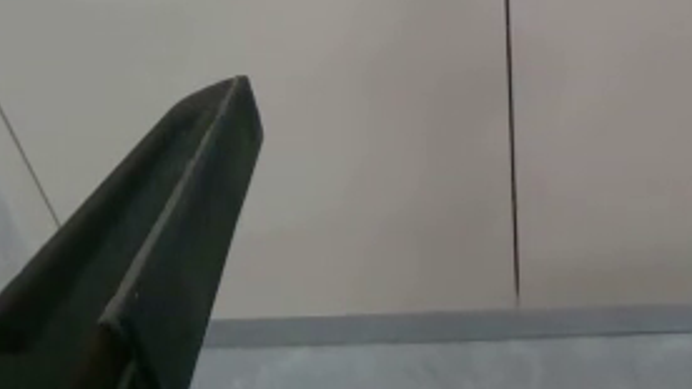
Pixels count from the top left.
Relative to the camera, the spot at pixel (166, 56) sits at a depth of 650 mm.
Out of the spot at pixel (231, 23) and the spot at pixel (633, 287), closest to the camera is the spot at pixel (231, 23).
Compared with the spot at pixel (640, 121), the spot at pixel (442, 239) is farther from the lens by 119 mm.
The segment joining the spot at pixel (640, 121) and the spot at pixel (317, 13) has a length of 269 mm.
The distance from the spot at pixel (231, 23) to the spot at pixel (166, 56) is 62 mm.
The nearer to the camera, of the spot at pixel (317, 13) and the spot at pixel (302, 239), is the spot at pixel (317, 13).
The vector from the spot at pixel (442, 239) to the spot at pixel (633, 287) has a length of 195 mm.
